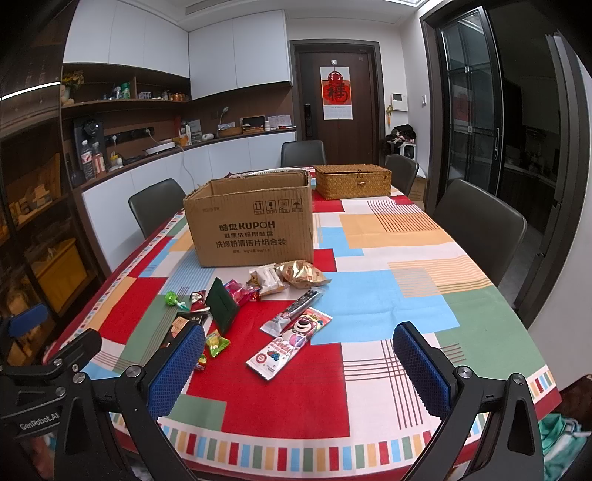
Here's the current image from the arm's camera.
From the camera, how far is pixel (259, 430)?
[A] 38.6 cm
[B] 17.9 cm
B
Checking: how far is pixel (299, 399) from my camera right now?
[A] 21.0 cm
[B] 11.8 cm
A
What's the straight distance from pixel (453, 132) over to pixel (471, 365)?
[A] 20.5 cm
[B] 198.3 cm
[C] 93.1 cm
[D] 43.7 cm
B
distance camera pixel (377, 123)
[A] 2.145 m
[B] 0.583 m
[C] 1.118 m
A
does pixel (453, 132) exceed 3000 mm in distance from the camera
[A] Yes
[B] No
B
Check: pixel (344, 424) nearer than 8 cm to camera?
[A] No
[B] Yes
A
